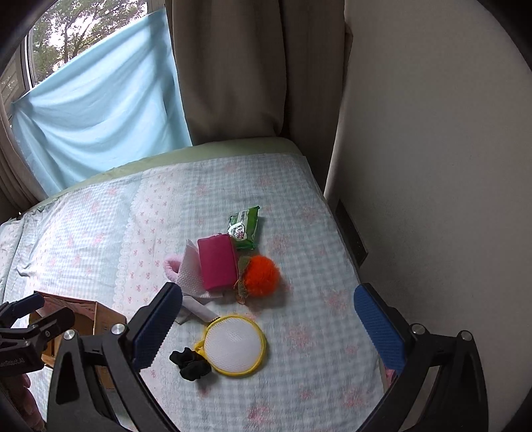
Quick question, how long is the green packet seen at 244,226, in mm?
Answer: 91
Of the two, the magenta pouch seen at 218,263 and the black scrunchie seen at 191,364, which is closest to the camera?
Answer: black scrunchie
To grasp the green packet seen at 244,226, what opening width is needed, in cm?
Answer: 5.8
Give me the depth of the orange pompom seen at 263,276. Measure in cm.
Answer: 33.4
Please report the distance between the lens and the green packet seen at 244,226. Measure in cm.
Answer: 41.2
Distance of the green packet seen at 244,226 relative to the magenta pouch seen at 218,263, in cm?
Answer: 9.5
